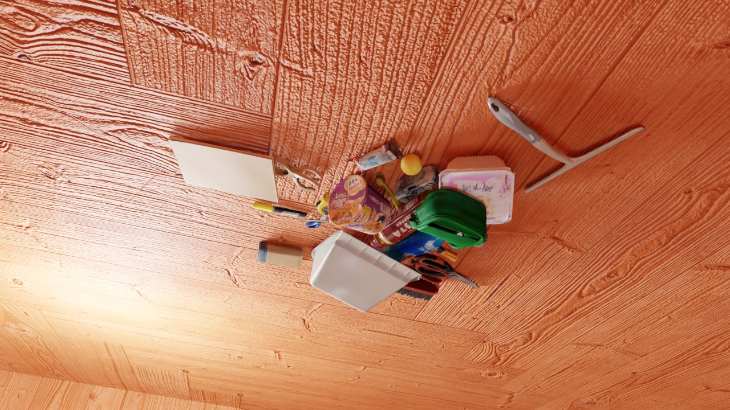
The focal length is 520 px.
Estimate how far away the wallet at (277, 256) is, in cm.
134.1
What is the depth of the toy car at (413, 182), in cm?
103.0
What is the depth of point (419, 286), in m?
1.333
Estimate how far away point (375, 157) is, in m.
0.984
